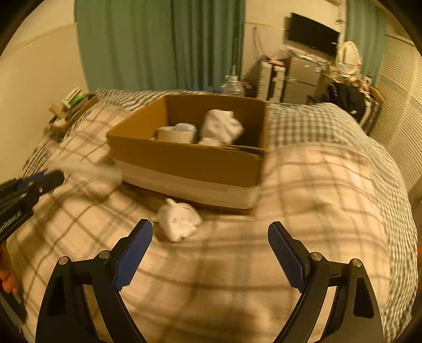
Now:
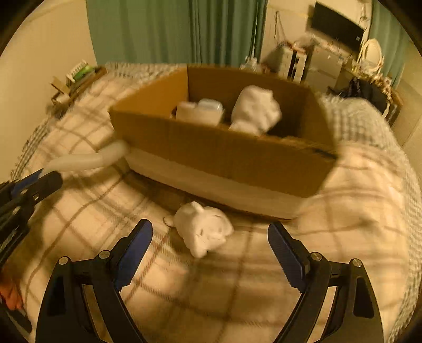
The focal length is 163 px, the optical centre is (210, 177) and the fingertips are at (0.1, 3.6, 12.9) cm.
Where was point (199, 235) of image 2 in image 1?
[173, 222]
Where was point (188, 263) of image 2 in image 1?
[168, 248]
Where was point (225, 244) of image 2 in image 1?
[195, 232]
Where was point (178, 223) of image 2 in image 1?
[160, 218]
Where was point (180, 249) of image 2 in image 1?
[163, 239]
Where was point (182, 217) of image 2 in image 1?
[162, 212]
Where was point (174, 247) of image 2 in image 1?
[158, 238]
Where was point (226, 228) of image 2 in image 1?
[195, 218]
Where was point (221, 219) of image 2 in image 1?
[190, 211]
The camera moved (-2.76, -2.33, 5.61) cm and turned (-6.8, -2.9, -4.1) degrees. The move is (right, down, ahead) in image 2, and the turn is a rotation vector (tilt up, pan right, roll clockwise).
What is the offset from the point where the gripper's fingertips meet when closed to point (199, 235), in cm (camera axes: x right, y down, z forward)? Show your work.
Match in image 1: (173, 222)
Lens distortion: small
Without the rotation = (173, 222) rotated by (6.8, 2.9, 4.1) degrees = (180, 199)
Shift in y = 199 - 235 = -36 px
Pixels from centre = 199 - 177 = 22 px
Depth = (focal length * move down - pixels from centre * move ahead) / shift = (163 * (-2.33) - 22 * 5.61) / (-36) = (-379.79 - 123.42) / (-36) = -503.21 / (-36) = 14.0 cm
Right of the camera ~ -1.0 cm
Down from the camera ~ 5.2 cm
Offset = (right, down, depth) - fingertips = (-1.0, 5.2, 14.0) - (0.1, 3.6, 12.9) = (-1.1, 1.6, 1.1) cm
Between the fingers? no
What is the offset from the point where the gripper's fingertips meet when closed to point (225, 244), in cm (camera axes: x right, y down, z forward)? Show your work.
Match in image 1: (195, 232)
Lens distortion: small
Without the rotation = (195, 232) rotated by (6.8, 2.9, 4.1) degrees = (201, 210)
Shift in y = 210 - 244 = -34 px
Pixels from centre = 210 - 177 = 33 px
Depth = (focal length * move down - pixels from centre * move ahead) / shift = (163 * (-2.33) - 33 * 5.61) / (-34) = (-379.79 - 185.13) / (-34) = -564.92 / (-34) = 16.6 cm
Right of the camera ~ 1.6 cm
Down from the camera ~ 7.3 cm
Offset = (right, down, depth) - fingertips = (1.6, 7.3, 16.6) - (0.1, 3.6, 12.9) = (1.5, 3.7, 3.7) cm
Between the fingers? no
